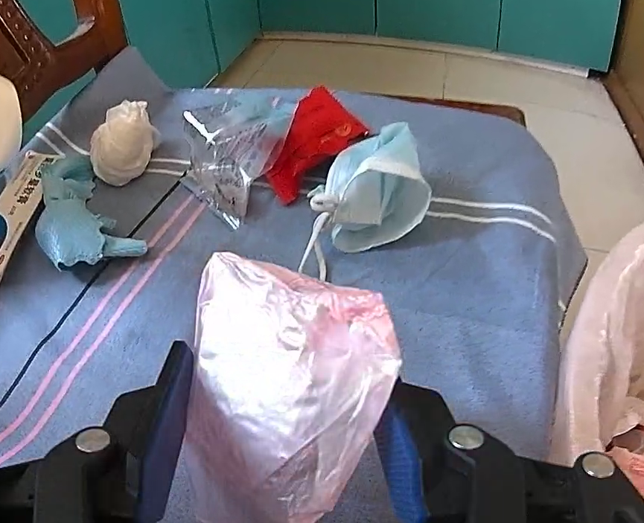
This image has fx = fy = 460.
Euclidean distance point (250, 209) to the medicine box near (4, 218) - 7.4 inches
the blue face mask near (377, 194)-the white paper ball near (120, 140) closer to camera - the blue face mask
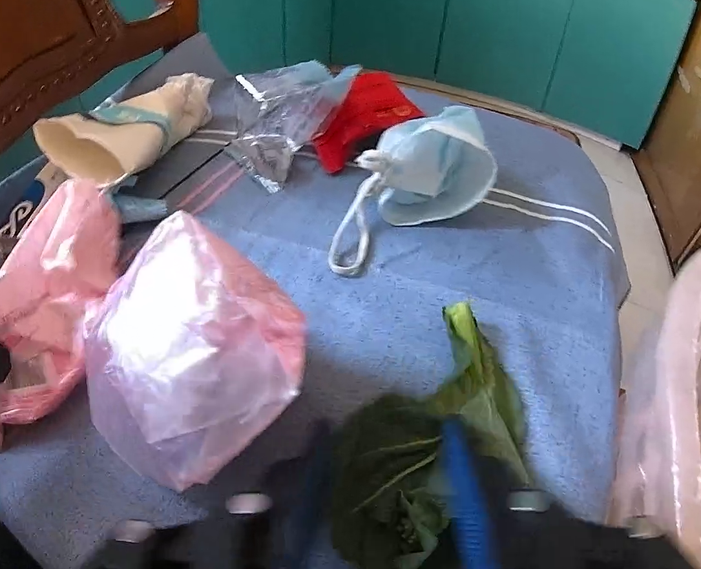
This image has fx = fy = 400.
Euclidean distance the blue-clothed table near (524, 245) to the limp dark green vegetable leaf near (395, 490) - 5.5 inches
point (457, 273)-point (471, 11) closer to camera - point (457, 273)
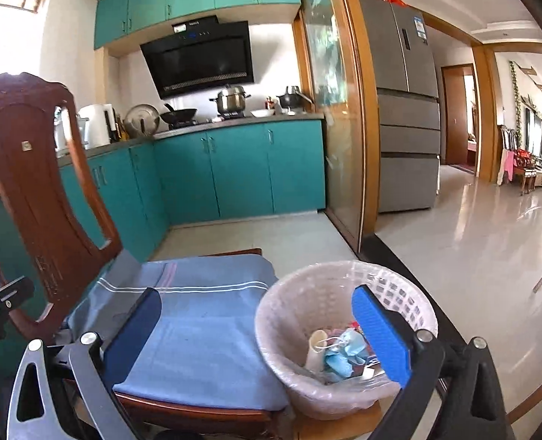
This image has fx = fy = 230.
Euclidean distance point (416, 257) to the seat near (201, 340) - 51.7 inches
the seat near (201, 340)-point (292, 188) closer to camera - the seat near (201, 340)
